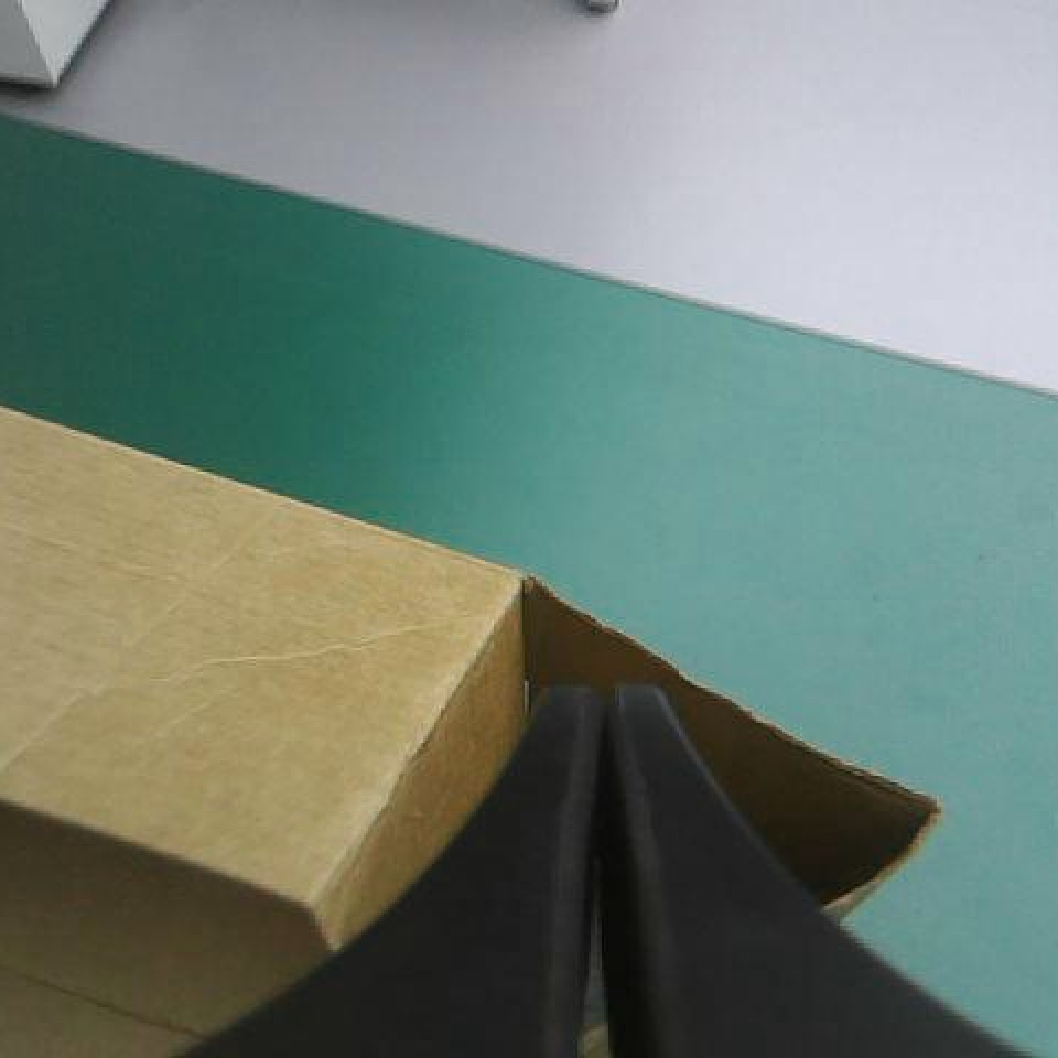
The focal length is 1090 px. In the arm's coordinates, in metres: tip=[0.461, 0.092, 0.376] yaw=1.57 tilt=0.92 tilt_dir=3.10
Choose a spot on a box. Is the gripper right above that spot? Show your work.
Box: at (201, 710)
Going straight down, the gripper lands at: (534, 1030)
Error right in the picture ≈ -0.068 m
Error up in the picture ≈ 0.033 m
Picture right, in the arm's axes = (cos(yaw), sin(yaw)) = (cos(1.57), sin(1.57)) = (0.001, 1.000)
Picture up, in the arm's axes = (-sin(yaw), cos(yaw)) = (-1.000, 0.001)
Move = error right × picture right + error up × picture up = -0.068 × (0.001, 1.000) + 0.033 × (-1.000, 0.001) = (-0.033, -0.068) m
Goal = tip + move = (0.461, 0.092) + (-0.033, -0.068) = (0.428, 0.024) m
Distance to move = √((-0.033)² + (-0.068)²) = 0.076 m
Lined up (within 0.02 m)? 0.076 ≥ 0.02, so no
